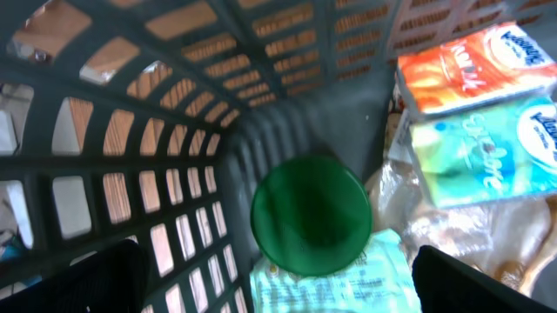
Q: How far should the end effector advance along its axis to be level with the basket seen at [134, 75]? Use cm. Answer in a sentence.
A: The forward offset of the basket seen at [134, 75] from the gripper's fingertips along the gripper's axis is 5.6 cm.
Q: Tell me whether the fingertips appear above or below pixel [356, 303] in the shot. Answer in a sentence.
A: In the shot, the fingertips are above pixel [356, 303].
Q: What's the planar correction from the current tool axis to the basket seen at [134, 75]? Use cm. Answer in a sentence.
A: To center the basket seen at [134, 75] on the tool axis, the gripper moves 6.3 cm to the left and 5.0 cm up.
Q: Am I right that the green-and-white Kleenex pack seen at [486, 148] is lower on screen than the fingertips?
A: Nope.
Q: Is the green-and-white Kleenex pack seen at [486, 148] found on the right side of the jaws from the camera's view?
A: Yep
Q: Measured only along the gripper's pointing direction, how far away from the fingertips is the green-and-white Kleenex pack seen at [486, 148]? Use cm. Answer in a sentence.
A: Moving straight along its axis, the tool tip reaches the level of the green-and-white Kleenex pack seen at [486, 148] after 7.1 cm.
